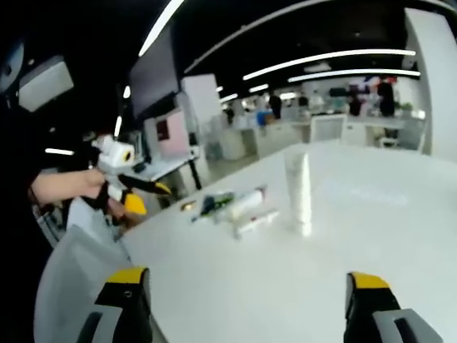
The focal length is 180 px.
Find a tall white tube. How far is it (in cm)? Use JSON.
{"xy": [297, 162], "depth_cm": 30.9}
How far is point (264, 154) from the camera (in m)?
3.223
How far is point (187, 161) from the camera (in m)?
0.802
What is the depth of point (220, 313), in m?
0.234
